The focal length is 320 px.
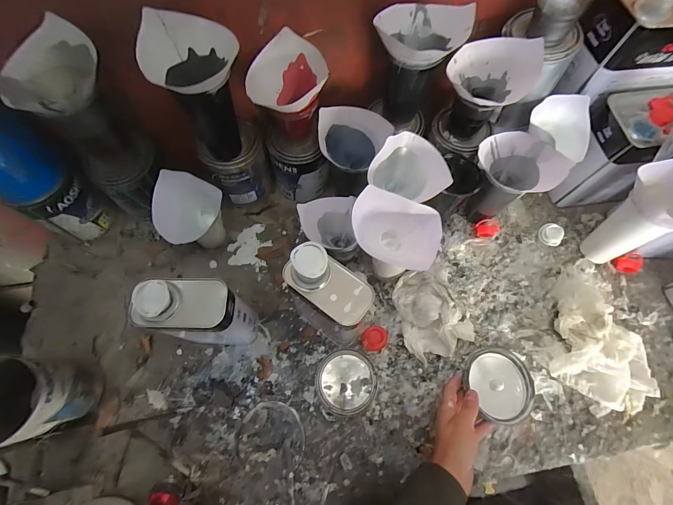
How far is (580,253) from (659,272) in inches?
5.75

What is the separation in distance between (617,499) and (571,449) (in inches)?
44.35

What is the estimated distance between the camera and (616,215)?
0.551m

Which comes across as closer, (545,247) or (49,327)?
(49,327)

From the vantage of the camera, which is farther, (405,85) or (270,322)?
(270,322)

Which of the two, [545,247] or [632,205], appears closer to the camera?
[632,205]

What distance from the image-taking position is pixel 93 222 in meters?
0.586

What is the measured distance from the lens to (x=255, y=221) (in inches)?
25.21

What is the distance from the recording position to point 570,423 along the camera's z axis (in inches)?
20.06

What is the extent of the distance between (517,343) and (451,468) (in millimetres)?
259

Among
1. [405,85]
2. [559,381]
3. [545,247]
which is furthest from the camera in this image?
[545,247]

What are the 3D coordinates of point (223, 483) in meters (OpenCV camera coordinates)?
(-0.166, 0.341, 0.477)

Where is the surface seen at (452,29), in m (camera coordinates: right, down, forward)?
(0.156, -0.299, 0.435)

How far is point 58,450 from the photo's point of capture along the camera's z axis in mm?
458

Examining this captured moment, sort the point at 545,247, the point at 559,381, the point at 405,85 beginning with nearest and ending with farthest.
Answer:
the point at 405,85 → the point at 559,381 → the point at 545,247

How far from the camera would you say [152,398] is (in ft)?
1.674

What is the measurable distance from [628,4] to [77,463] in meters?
1.018

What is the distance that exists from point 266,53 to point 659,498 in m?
1.877

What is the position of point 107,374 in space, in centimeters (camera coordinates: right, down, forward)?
(-36.8, 19.6, 52.1)

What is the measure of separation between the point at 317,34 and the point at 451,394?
55.0 cm

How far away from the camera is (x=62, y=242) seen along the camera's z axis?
2.043 ft

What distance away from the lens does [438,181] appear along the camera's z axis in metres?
0.482

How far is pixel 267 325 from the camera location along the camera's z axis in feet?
1.842
